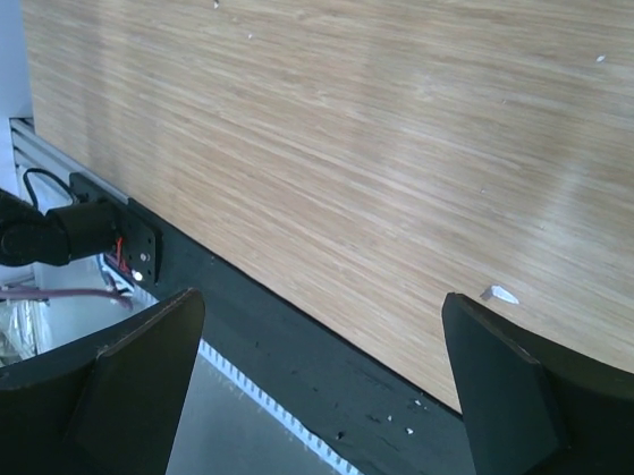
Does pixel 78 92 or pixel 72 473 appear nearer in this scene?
pixel 72 473

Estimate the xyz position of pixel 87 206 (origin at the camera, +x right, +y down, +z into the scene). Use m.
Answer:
(-0.258, -0.034, 0.505)

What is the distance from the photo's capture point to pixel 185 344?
13.2 centimetres

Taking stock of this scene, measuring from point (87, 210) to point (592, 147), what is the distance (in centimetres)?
48.7

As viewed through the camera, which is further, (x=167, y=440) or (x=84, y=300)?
(x=84, y=300)

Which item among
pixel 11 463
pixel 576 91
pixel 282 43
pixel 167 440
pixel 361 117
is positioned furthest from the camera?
pixel 282 43

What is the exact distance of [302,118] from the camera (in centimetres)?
32.0

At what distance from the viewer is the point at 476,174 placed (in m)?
0.247

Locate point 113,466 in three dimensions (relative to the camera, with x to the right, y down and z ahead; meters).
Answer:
(-0.041, 0.046, 0.089)

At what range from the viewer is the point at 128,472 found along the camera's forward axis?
3.76 inches

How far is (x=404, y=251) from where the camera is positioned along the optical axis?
0.954 feet

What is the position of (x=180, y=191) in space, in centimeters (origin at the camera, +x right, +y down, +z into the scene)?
(-13.4, -4.6, 44.3)

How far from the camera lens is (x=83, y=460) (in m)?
0.078

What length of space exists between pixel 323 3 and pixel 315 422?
1.078 feet

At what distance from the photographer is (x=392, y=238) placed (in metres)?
0.294

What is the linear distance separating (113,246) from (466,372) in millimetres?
487

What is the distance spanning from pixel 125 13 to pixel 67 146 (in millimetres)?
235

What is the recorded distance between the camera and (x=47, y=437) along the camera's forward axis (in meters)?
0.068

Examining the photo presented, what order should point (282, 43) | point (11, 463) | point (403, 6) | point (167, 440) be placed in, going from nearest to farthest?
1. point (11, 463)
2. point (167, 440)
3. point (403, 6)
4. point (282, 43)

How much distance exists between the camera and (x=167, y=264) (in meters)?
0.488

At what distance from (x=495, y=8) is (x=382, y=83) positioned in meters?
0.074

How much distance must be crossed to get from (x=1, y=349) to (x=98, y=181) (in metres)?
0.784

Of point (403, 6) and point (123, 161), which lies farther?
point (123, 161)
